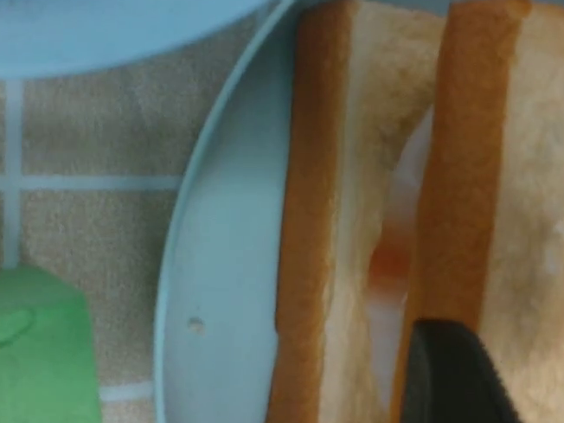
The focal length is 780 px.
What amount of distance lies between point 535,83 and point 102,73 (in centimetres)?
7.6

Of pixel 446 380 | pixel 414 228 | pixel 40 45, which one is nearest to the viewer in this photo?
pixel 446 380

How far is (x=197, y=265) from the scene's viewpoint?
0.492ft

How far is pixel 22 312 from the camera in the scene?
0.348 feet

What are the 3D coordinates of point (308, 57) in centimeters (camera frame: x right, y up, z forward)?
(0.5, 3.1, 15.5)

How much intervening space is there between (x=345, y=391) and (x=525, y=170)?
0.053m

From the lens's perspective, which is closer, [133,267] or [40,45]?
[40,45]

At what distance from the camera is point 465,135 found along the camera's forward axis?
0.131 m

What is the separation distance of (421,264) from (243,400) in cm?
4.9

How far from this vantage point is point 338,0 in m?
0.150

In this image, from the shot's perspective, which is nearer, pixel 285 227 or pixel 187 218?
pixel 187 218

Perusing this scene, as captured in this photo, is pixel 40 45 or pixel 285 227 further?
pixel 285 227

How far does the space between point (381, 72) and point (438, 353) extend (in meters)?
0.064

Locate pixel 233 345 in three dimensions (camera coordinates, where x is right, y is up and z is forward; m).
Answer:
(-0.010, -0.027, 0.158)

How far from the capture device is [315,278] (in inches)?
6.07

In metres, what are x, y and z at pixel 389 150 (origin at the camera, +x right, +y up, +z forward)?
(0.021, 0.012, 0.152)

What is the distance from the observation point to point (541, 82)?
0.432 ft

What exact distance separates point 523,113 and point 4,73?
8.2 cm

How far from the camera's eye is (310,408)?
15.4 centimetres

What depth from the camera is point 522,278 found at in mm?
134

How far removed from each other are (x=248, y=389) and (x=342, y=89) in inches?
2.50

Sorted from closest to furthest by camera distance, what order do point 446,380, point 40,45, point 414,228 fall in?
point 446,380, point 40,45, point 414,228

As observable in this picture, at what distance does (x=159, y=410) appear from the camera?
5.22 inches
